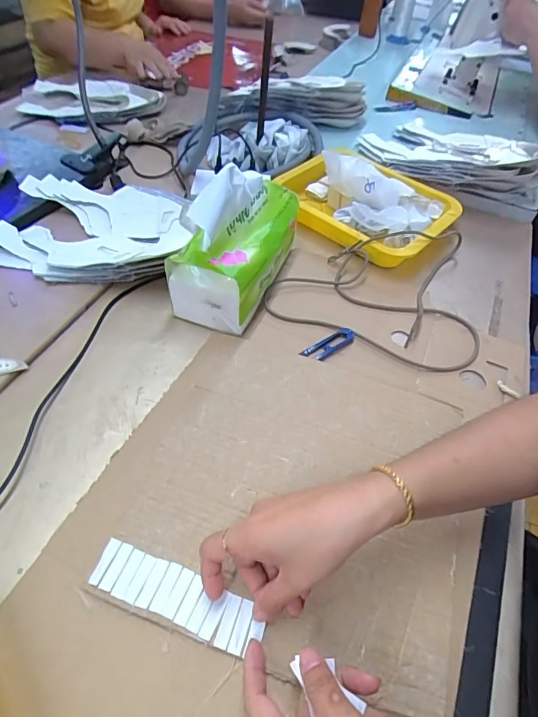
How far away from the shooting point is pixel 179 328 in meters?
0.526

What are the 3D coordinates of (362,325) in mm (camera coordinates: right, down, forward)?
(118, -41, 539)

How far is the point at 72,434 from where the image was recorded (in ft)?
1.394

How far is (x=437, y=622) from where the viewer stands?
0.334 metres

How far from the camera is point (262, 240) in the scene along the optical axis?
0.501 meters

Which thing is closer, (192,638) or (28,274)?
(192,638)

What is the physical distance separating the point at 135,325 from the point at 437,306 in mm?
390

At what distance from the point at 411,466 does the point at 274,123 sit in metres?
0.629

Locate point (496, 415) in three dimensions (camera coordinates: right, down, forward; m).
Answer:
(0.187, 0.047, 0.353)

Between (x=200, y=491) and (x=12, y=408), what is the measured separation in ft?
0.703

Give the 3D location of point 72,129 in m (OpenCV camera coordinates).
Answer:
(-0.368, -0.429, 0.808)

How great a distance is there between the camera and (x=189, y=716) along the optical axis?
295 millimetres

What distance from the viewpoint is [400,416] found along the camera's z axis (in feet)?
1.488

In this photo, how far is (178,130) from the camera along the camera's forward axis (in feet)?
2.628

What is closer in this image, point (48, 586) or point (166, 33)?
point (48, 586)

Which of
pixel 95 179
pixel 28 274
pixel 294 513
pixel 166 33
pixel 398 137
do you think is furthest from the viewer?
pixel 166 33

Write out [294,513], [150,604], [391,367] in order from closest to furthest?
[294,513] → [150,604] → [391,367]

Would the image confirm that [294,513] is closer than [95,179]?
Yes

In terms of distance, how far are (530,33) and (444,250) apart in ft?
1.841

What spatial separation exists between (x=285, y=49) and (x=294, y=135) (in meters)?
0.606

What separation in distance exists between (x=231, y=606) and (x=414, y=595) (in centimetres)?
14.6

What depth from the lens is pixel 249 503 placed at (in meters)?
0.387

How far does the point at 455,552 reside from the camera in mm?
367
